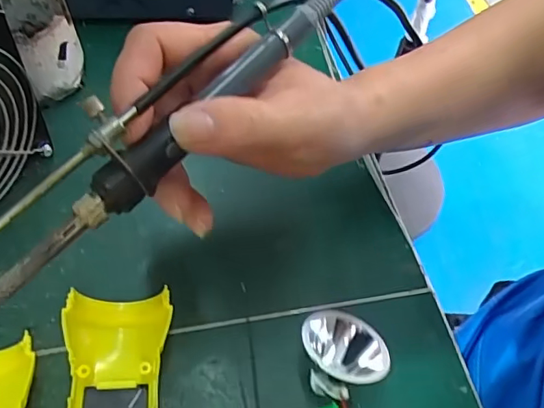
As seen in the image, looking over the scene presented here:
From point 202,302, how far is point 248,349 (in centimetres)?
3.6

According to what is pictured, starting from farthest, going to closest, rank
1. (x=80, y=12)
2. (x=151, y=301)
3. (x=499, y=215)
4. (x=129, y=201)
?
(x=499, y=215) > (x=80, y=12) > (x=151, y=301) > (x=129, y=201)

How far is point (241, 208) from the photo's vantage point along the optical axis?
12.17 inches

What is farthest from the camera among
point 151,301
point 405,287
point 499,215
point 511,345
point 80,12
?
point 499,215

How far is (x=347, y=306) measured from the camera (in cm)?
29.7

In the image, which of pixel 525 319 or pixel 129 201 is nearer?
pixel 129 201

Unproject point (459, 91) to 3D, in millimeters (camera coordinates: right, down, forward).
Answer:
(108, -64, 303)

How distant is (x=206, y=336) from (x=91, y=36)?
0.845 feet

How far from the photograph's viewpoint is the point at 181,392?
26.2 cm

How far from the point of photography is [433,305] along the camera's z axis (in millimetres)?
302

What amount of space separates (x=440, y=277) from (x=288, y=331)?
3.371ft

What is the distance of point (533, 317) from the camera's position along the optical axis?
1.119 feet

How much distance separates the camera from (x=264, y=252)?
30.6cm

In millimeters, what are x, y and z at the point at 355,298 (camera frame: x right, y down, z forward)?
(48, 54, 300)

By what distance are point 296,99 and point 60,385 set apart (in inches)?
7.18

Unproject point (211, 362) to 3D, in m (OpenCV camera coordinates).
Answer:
(-0.032, 0.084, 0.272)

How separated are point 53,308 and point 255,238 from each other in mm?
117

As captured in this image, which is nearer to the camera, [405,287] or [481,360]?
[405,287]

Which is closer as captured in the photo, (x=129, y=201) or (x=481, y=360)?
(x=129, y=201)

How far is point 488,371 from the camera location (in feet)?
1.104

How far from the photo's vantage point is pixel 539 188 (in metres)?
1.224

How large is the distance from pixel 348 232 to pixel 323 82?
108mm

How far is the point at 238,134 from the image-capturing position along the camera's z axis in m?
0.201
